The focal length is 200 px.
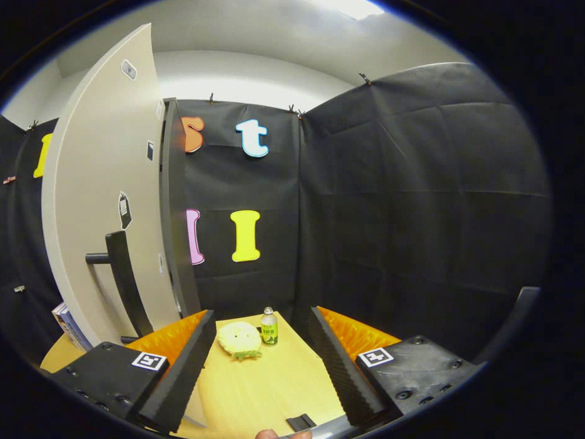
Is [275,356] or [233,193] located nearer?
[275,356]

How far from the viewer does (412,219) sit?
0.73 meters

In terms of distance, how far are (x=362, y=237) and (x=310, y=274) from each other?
0.53 metres

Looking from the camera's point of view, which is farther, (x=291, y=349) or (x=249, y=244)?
(x=249, y=244)

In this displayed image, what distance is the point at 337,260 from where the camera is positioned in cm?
112.1

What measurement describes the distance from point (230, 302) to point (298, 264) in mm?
554

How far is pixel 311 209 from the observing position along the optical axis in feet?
4.32

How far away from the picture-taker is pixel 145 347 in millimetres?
61

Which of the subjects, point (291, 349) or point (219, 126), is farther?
point (219, 126)

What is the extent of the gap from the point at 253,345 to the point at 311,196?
103.3 centimetres

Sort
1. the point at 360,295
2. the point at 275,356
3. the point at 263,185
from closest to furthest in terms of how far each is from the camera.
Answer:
1. the point at 275,356
2. the point at 360,295
3. the point at 263,185

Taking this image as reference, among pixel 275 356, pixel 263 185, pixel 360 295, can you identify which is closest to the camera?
pixel 275 356

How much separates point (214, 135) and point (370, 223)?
1031mm

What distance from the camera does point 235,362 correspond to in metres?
0.51

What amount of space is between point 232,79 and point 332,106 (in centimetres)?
74.8

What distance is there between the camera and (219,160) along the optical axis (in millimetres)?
1083

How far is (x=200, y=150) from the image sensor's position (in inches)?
40.09

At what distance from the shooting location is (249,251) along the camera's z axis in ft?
4.02

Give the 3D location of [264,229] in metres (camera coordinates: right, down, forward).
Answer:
(-0.175, 0.069, 1.270)

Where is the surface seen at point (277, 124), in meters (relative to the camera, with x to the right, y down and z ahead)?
(-0.082, -0.766, 1.282)

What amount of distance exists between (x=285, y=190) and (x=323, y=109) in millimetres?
686

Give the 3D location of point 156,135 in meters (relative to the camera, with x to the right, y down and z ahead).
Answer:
(-0.296, -0.223, 0.342)

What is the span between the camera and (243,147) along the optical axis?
1.15 meters
